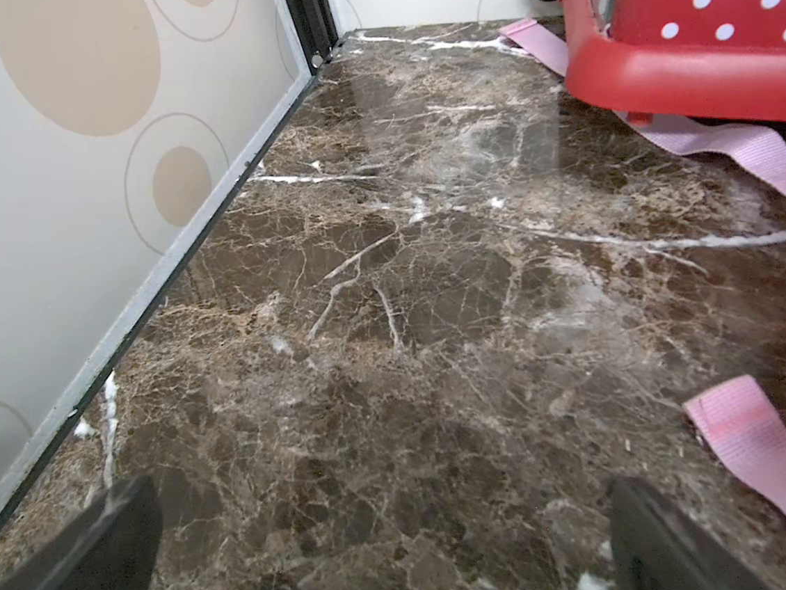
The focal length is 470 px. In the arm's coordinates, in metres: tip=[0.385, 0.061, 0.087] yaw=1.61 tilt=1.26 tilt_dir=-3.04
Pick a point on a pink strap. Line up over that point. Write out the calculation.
Pink strap: pixel (750, 157)
Where the gripper would land: (432, 585)
Gap right in the image ≈ 0.156 m
Gap up in the image ≈ 0.136 m
Image right, in the arm's axes = (cos(yaw), sin(yaw)) = (cos(1.61), sin(1.61)) = (-0.039, 0.999)
Image up, in the arm's axes = (-sin(yaw), cos(yaw)) = (-0.999, -0.039)
Move = gap right * image right + gap up * image up = 0.156 * (-0.039, 0.999) + 0.136 * (-0.999, -0.039) = (-0.142, 0.151) m
New position = tip + move = (0.385, 0.061) + (-0.142, 0.151) = (0.243, 0.212) m
Length of the move = sqrt((-0.142)^2 + 0.151^2) = 0.207 m
Lined up before moving (within 0.02 m)? 0.207 >= 0.02, so no
